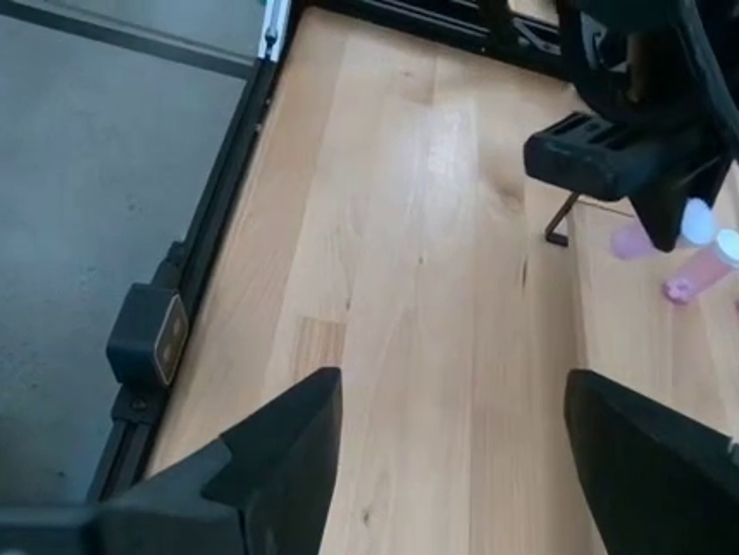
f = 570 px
To place a caption next to the pink bottle @ [722, 257] inside the gap between the pink bottle @ [722, 257] and the gripper, should it sit to the right or left of the pink bottle @ [722, 257]? Answer: left
Hit the pinkish bottle @ [631, 243] sideways toward the farthest side edge of the frame. Which way is that, left or right? Answer: left
If the gripper moves left in the camera's view, relative to the pink bottle @ [722, 257] is it heading toward it or away from it? Answer: away from it
Nudging the pinkish bottle @ [631, 243] sideways with fingers on its right side in the camera's view: toward the gripper or away from the gripper? Answer: toward the gripper
